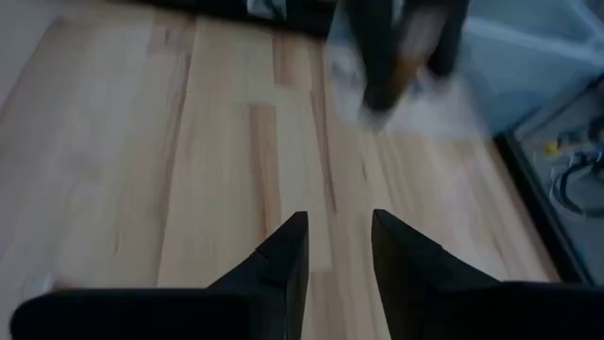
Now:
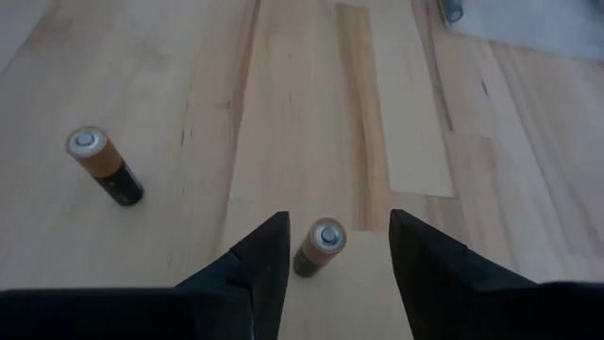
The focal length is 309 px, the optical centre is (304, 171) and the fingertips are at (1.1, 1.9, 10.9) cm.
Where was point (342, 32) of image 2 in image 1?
[252, 132]
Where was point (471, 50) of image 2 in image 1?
[358, 140]
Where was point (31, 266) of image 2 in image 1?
out of view
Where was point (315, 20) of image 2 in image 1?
[231, 122]
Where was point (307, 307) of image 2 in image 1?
out of view
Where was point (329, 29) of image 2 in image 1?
[242, 130]
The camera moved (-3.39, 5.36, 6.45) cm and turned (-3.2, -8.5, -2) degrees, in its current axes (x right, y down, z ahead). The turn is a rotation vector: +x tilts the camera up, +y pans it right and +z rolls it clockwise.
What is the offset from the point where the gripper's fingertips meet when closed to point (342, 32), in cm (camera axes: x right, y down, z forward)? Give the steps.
In image 1: (252, 132)
Lens distortion: small
Without the rotation = (252, 132) rotated by (3.2, 8.5, 2) degrees = (300, 114)
Disparity in y = 114 - 32 = 82 px
Pixels from centre = 114 - 171 = -57 px
Depth = (focal length * move down - pixels from centre * move ahead) / disparity = (309 * 5.36 - (-57) * 6.45) / 82 = (1656.24 - (-367.65)) / 82 = 2023.89 / 82 = 24.7 cm
Right of the camera ≈ 3.1 cm
Down from the camera ≈ -11.3 cm
From the fingertips = (right, down, depth) - fingertips = (3.1, -11.3, 24.7) - (1.1, 1.9, 10.9) = (2.0, -13.2, 13.8) cm
Is that point where the fingertips would close? no
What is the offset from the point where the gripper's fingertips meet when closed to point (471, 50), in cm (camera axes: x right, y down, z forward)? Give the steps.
In image 1: (358, 140)
Lens distortion: small
Without the rotation = (358, 140) rotated by (3.2, 8.5, 2) degrees = (409, 124)
Disparity in y = 124 - 50 = 74 px
Pixels from centre = 124 - 171 = -47 px
Depth = (focal length * move down - pixels from centre * move ahead) / disparity = (309 * 5.36 - (-47) * 6.45) / 74 = (1656.24 - (-303.15)) / 74 = 1959.39 / 74 = 26.5 cm
Right of the camera ≈ 14.5 cm
Down from the camera ≈ -10.6 cm
From the fingertips = (right, down, depth) - fingertips = (14.5, -10.6, 26.5) - (1.1, 1.9, 10.9) = (13.4, -12.5, 15.6) cm
Is that point where the fingertips would close? no
